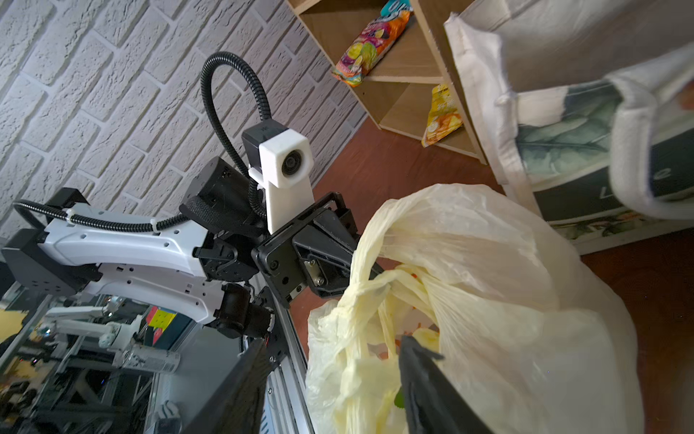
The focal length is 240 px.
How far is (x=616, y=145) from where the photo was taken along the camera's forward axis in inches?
5.61

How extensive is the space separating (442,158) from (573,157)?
294 mm

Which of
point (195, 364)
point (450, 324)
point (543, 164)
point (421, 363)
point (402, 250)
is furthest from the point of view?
point (195, 364)

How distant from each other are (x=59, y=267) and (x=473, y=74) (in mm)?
533

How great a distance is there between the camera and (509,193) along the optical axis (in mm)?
258

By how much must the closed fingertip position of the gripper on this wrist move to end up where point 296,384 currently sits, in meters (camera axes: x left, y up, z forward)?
(0.065, -0.247, 0.354)

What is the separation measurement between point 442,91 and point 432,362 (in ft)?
1.786

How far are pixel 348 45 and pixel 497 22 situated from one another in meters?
0.379

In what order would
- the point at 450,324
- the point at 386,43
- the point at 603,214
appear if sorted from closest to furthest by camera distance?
the point at 450,324, the point at 603,214, the point at 386,43

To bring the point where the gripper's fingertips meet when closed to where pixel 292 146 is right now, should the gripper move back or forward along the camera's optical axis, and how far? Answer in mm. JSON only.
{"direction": "forward", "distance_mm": 73}

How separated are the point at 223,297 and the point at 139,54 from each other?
0.525m

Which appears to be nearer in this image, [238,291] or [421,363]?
[421,363]

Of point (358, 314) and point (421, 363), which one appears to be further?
point (358, 314)

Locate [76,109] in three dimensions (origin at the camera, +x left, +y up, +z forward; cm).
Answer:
(55.0, 20.5, 52.4)

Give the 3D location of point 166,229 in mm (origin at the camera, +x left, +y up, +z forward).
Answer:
(209, -21, 307)

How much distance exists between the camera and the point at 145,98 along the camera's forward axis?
0.566 meters

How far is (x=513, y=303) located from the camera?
13.6 centimetres

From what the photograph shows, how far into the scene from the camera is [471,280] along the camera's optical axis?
0.142 meters

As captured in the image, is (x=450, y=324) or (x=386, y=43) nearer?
(x=450, y=324)

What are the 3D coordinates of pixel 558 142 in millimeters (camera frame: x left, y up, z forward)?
(-170, 48, 183)

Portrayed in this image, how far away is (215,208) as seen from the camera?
0.781ft

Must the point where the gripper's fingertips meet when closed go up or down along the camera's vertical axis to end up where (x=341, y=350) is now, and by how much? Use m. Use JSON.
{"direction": "down", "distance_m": 0.030}

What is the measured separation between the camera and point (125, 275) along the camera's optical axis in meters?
0.376

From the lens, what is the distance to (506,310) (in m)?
0.133

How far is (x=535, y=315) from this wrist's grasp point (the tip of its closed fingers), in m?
0.116

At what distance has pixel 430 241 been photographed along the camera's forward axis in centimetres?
16.1
